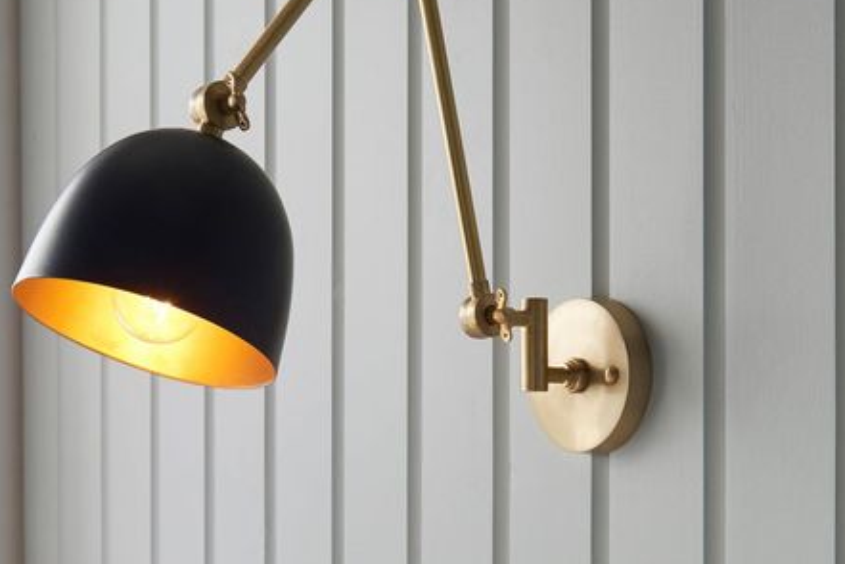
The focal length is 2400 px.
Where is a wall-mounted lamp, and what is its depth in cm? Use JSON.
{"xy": [227, 236], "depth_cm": 162.2}
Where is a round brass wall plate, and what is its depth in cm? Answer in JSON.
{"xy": [596, 401], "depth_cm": 171.9}
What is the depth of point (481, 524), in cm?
185.3
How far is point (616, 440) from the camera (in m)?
1.71
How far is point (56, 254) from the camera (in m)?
1.63
